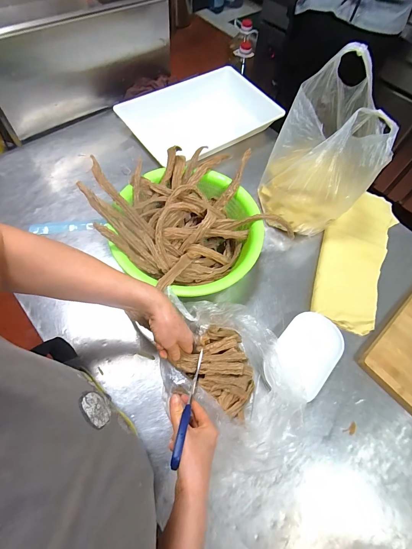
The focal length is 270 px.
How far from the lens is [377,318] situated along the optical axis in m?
0.57

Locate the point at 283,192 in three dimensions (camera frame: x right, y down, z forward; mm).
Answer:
(177, -186, 625)

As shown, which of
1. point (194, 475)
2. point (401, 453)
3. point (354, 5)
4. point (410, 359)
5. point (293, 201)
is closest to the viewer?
point (194, 475)

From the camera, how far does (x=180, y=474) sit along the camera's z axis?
332 mm

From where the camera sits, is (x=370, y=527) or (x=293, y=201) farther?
(x=293, y=201)

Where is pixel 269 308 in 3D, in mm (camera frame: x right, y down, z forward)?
(131, 71, 566)

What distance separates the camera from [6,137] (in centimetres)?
105.4

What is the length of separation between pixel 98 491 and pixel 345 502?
43.0 cm

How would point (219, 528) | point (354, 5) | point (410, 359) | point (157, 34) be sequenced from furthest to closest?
point (354, 5) → point (157, 34) → point (410, 359) → point (219, 528)

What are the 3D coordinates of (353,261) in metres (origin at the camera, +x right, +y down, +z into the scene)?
(0.331, -0.030, 0.615)

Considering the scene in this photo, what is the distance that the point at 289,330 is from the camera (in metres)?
0.52

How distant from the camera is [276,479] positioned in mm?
435

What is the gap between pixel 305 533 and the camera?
40.6cm

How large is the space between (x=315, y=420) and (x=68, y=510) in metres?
0.43

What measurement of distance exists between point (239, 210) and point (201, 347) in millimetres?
288

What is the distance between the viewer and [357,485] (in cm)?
43.8

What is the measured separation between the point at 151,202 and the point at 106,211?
0.09m

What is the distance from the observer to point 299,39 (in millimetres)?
1102

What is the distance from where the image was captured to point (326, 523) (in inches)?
16.29

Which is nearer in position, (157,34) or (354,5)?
(157,34)

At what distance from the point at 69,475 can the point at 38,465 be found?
2.2 centimetres

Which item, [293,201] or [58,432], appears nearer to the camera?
[58,432]

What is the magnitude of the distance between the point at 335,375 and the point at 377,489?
0.17 meters
